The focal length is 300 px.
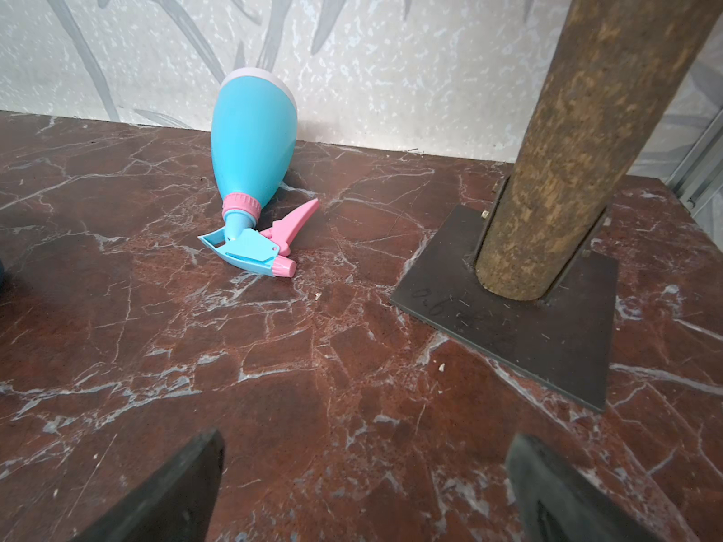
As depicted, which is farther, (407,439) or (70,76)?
(70,76)

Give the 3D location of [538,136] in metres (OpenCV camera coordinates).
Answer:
(0.094, -0.067, 0.161)

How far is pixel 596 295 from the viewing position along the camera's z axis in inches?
9.25

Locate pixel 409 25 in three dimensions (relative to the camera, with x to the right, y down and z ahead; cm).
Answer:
(5.5, -26.0, 34.5)

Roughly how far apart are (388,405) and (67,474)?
0.560 feet

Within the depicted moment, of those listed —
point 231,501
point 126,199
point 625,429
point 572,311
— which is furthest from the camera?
point 126,199

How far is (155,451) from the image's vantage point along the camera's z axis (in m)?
0.165

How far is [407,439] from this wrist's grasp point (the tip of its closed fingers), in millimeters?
88

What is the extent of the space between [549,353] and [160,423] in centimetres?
24.4

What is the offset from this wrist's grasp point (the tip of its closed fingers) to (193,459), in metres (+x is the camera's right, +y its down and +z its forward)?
(-0.046, -0.004, -0.015)

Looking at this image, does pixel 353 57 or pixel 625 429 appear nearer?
pixel 625 429

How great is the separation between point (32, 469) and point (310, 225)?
22.8 centimetres

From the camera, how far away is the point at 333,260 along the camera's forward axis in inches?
10.38

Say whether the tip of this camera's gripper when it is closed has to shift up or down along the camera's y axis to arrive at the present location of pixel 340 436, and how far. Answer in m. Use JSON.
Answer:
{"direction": "down", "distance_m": 0.036}

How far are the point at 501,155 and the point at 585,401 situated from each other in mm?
324

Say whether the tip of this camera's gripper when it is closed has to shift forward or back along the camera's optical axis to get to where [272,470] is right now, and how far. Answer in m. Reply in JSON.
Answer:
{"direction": "forward", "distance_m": 0.066}

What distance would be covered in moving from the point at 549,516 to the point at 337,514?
10.8 cm

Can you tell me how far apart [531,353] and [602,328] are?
6.2cm

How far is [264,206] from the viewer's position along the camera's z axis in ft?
0.953

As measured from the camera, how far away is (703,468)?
0.162 metres

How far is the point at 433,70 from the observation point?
367 mm

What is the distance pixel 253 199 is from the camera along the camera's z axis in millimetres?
270

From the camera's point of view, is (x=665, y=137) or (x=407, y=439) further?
(x=665, y=137)

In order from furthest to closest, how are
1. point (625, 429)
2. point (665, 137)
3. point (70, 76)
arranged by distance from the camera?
1. point (70, 76)
2. point (665, 137)
3. point (625, 429)

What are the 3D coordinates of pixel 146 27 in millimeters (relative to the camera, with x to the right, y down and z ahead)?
(-280, -296, 399)

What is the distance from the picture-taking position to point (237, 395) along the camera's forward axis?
0.611 feet

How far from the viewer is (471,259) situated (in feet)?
0.852
